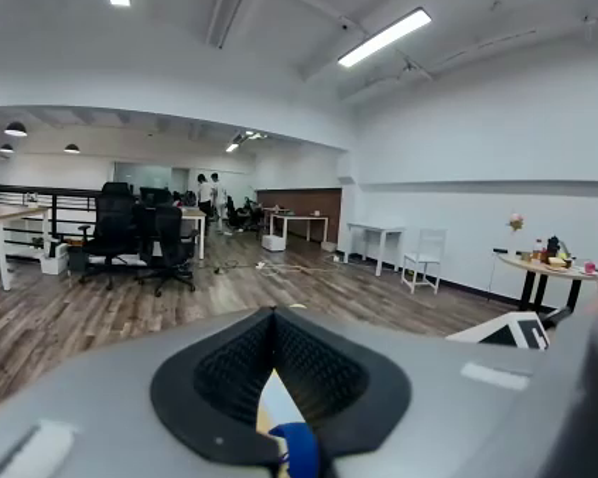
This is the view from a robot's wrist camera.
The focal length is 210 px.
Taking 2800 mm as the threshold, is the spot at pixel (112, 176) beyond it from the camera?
yes
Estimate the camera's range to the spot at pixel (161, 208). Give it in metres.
1.659 m
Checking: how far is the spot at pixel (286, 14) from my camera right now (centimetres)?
184.6 cm
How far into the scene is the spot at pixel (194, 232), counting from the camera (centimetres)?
234.8 cm
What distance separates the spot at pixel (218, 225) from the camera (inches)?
233.0 in
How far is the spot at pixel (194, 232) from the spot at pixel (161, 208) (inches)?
28.1 in
